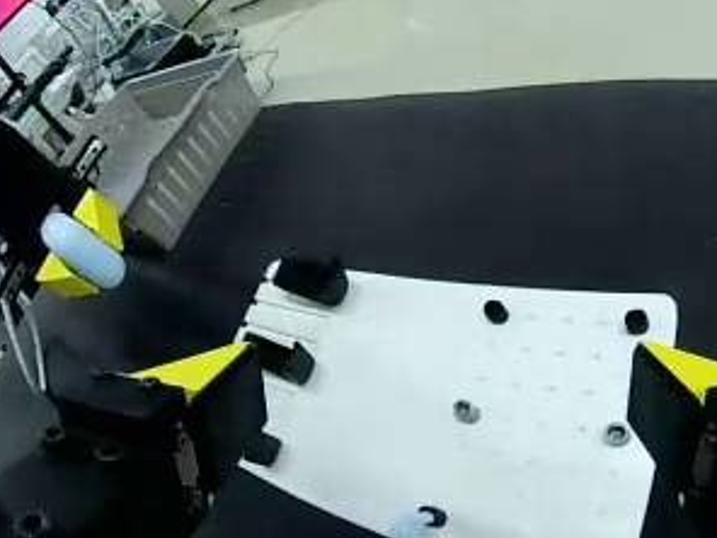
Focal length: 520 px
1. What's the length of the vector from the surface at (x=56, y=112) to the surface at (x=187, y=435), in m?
2.187 meters
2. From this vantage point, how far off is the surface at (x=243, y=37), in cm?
306.4 centimeters
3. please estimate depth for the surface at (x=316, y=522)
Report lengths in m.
0.281 meters
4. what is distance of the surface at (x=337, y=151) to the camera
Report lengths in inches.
18.3 inches
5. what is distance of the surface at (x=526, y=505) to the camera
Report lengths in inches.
8.9 inches
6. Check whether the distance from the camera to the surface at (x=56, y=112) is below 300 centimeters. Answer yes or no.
yes
